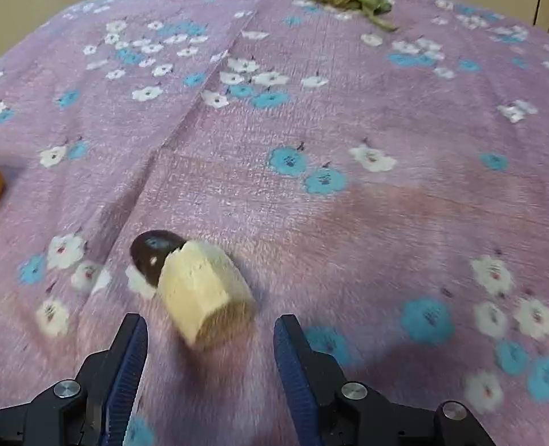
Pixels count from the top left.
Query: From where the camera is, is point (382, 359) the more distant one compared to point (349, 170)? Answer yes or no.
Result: no
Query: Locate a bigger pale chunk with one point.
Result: (205, 299)
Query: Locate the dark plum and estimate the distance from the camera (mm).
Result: (155, 247), 141mm
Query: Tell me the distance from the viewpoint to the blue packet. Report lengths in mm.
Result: I don't see the blue packet anywhere in the frame.
